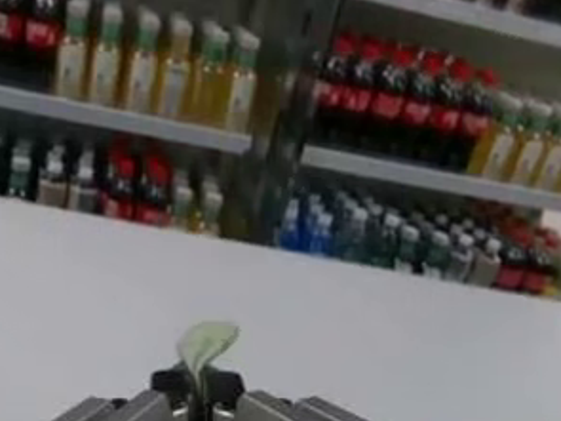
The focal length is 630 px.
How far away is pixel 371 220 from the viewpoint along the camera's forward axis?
1.569m

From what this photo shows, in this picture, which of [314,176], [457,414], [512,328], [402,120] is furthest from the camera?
[314,176]

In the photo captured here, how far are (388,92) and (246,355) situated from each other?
1156 millimetres

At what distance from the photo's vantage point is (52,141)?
146.2 cm

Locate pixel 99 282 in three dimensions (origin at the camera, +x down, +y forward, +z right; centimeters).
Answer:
(5.0, 41.6, -12.4)

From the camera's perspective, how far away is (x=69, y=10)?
122.7 cm

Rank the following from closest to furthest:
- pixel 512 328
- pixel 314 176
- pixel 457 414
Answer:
pixel 457 414, pixel 512 328, pixel 314 176

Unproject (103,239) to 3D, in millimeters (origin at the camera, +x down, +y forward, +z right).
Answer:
(23, 484, -141)

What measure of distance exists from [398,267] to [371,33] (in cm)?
59.6

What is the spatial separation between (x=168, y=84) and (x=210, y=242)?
849mm

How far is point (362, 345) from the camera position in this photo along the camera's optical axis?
0.448 meters

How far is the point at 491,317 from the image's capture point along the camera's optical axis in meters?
0.568

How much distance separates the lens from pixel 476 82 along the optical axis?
1526 millimetres

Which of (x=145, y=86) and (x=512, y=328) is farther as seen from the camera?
(x=145, y=86)

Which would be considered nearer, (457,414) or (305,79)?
(457,414)

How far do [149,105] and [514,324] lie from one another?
0.946 metres

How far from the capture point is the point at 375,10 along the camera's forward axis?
1648 millimetres

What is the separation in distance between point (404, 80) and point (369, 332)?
108.3 cm

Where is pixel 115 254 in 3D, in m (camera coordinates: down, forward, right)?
(0.033, 0.465, -0.126)

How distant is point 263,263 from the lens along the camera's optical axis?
0.532 metres

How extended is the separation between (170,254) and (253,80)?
922mm

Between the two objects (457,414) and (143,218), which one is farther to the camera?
(143,218)

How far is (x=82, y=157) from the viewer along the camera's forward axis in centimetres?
141.0
